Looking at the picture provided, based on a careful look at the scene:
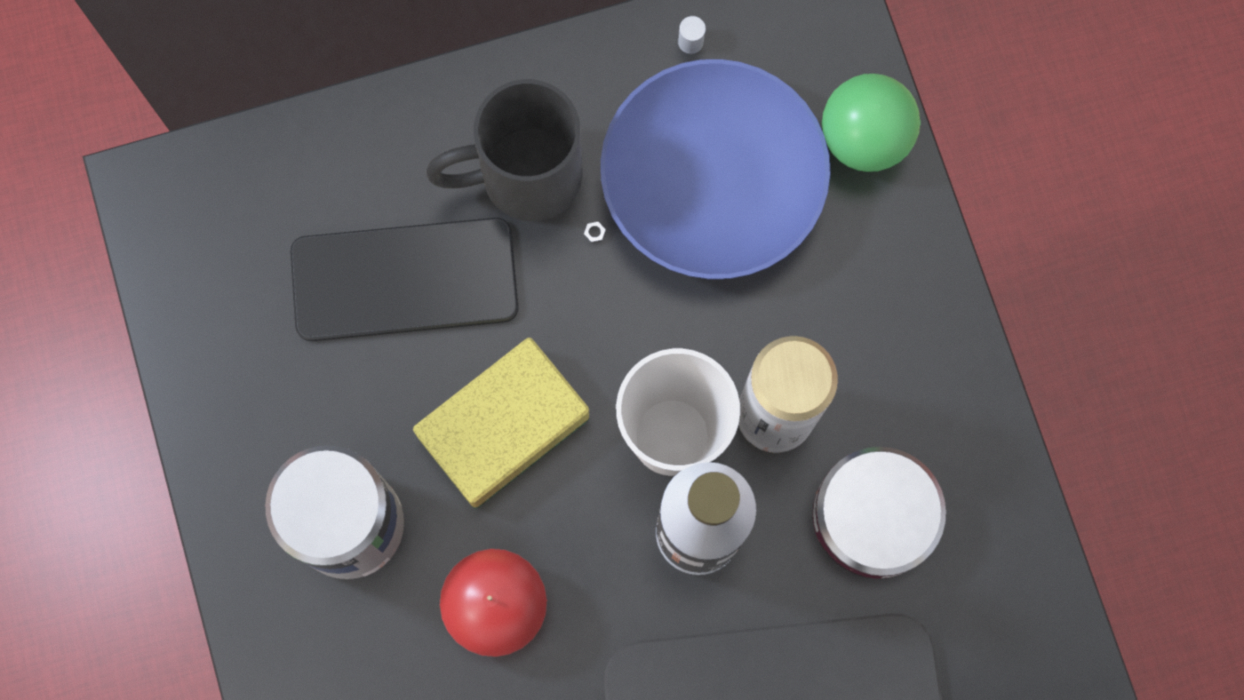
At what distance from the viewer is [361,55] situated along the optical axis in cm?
176.5

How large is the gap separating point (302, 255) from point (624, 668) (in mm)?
358

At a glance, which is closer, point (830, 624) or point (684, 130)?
point (830, 624)

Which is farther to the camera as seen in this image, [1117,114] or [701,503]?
[1117,114]

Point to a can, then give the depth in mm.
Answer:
(786,393), 1093 mm

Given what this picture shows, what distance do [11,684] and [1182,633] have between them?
1.185m

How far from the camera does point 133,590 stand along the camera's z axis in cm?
182.5

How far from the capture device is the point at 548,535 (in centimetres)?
120.8

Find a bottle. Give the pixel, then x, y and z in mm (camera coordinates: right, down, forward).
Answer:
(705, 518), at (48, 97, 1029)

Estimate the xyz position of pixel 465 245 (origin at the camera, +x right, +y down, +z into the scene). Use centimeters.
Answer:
(-10.9, -7.2, 124.1)

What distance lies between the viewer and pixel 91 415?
1.862m

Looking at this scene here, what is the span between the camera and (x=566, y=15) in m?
1.824

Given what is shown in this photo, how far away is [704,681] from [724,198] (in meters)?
0.333

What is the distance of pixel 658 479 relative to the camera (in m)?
1.217

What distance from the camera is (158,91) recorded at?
1.701 metres

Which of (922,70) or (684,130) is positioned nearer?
(684,130)

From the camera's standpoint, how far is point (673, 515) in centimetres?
107.0

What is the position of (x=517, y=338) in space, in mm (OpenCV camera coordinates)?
(-72, -8, 1236)

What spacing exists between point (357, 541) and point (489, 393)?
150mm
